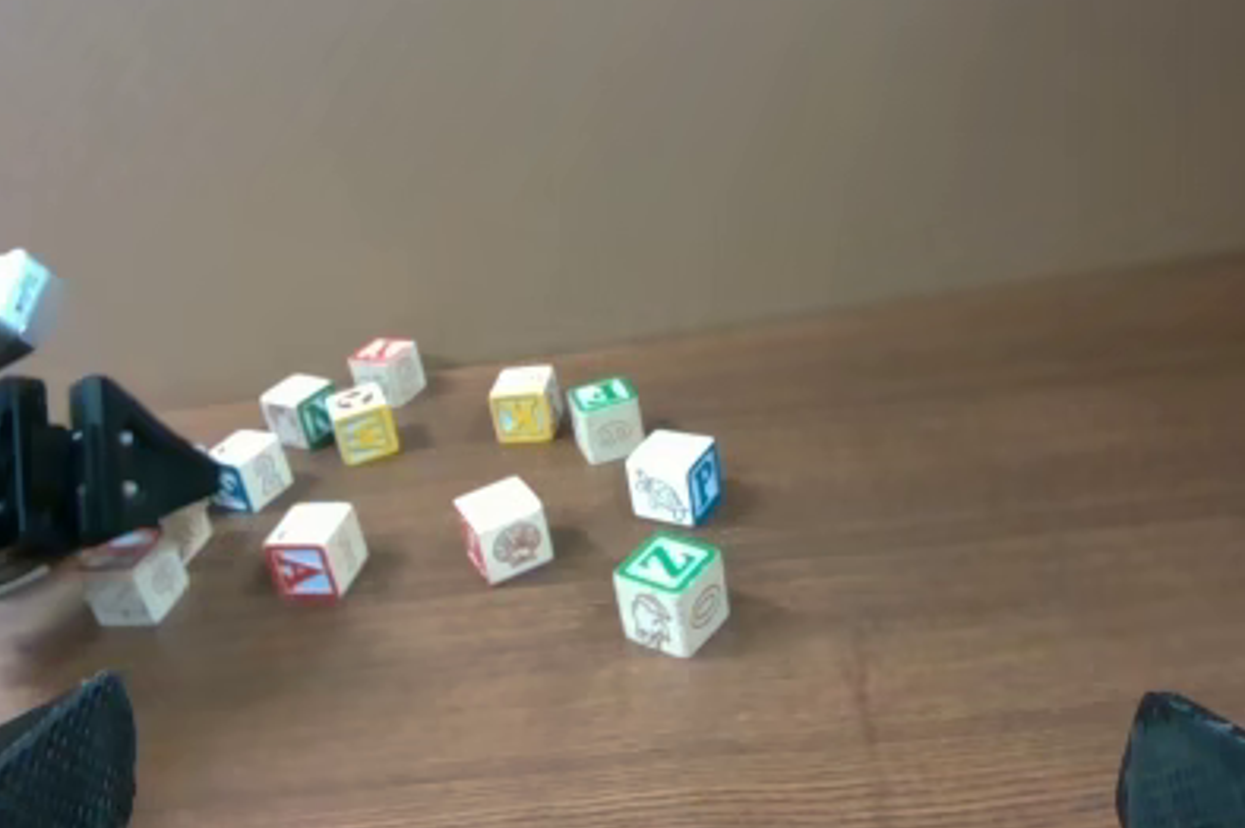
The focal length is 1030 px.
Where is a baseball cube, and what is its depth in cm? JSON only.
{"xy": [671, 573], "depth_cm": 37.1}
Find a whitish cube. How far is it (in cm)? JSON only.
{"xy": [317, 551], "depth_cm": 43.1}
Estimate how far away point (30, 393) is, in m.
0.39
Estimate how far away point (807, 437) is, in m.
0.50
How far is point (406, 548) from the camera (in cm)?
46.7
